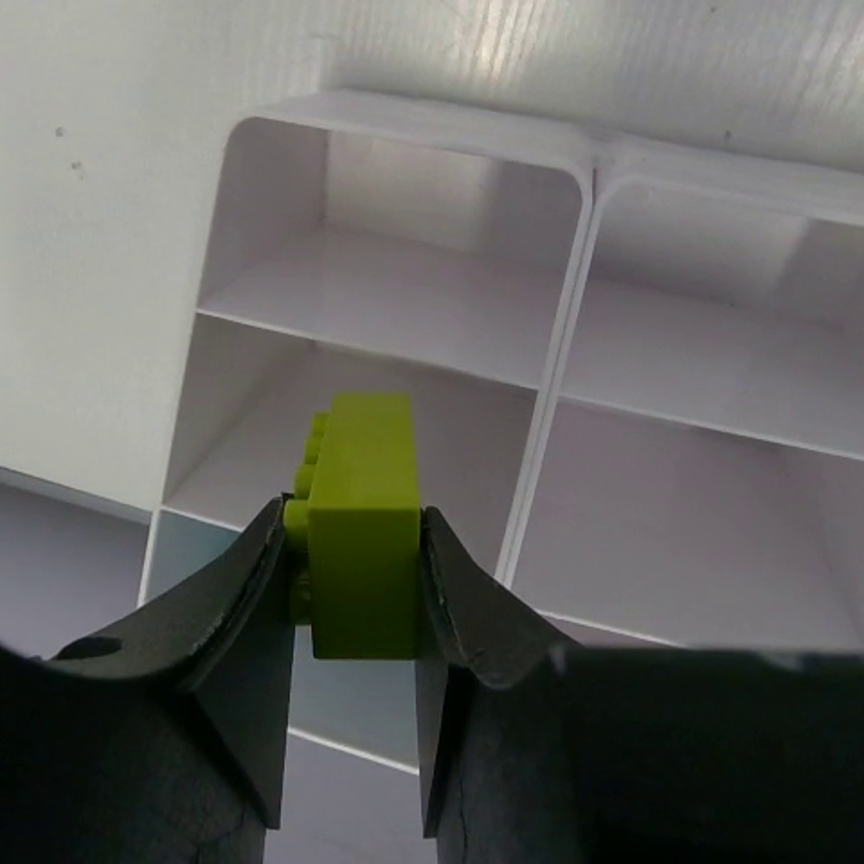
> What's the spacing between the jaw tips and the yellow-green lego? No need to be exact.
I'd put it at 3 cm.
